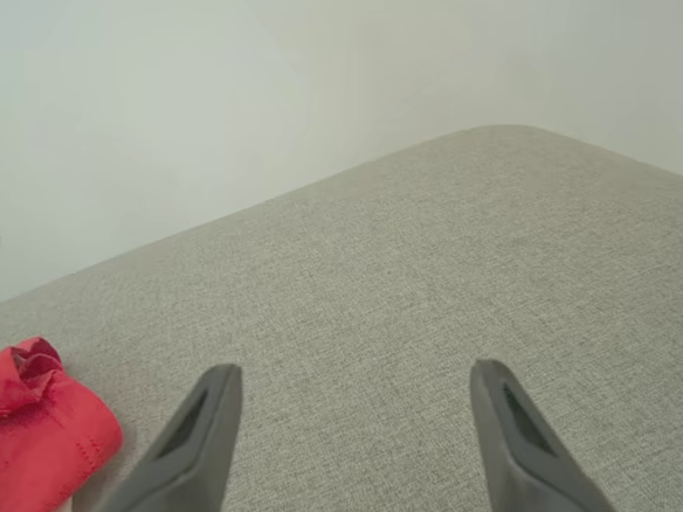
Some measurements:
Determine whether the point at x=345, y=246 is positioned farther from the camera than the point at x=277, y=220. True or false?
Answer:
False
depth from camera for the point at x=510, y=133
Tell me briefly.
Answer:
Close to 19.3 in.
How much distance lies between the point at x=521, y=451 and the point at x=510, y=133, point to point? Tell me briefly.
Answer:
Just about 17.4 in.
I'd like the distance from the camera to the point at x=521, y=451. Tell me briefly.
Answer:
Estimated at 3.3 in.
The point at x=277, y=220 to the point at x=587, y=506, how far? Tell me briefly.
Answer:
They're about 14.6 in apart.
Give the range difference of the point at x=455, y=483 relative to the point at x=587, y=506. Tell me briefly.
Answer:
The point at x=455, y=483 is farther by 4.7 in.
